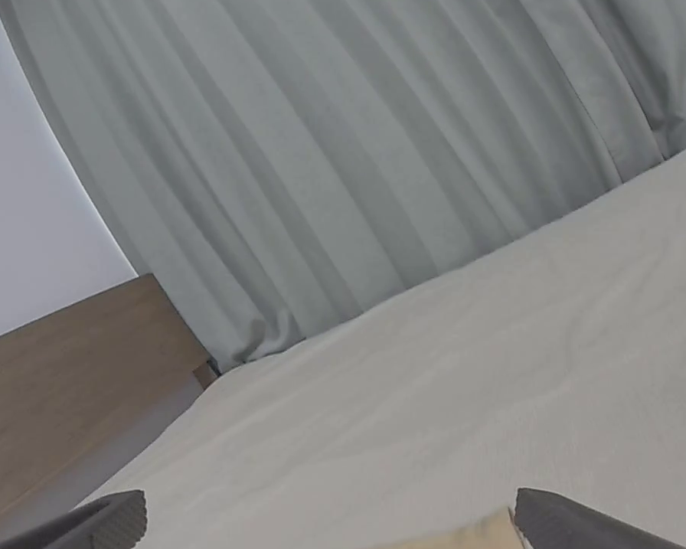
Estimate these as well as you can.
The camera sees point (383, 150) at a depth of 986 millimeters.
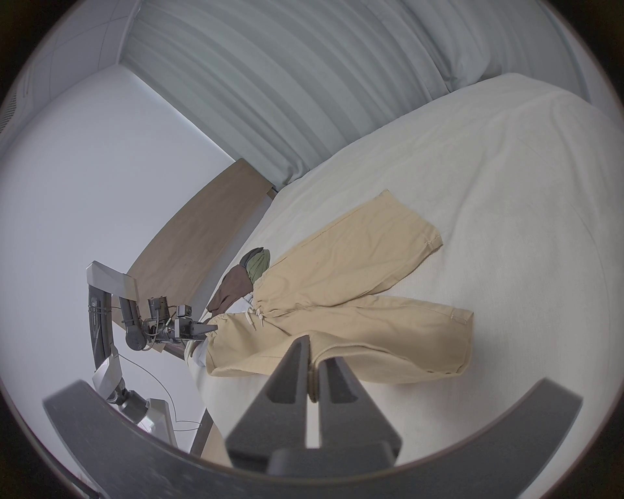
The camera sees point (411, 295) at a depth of 201 millimeters.
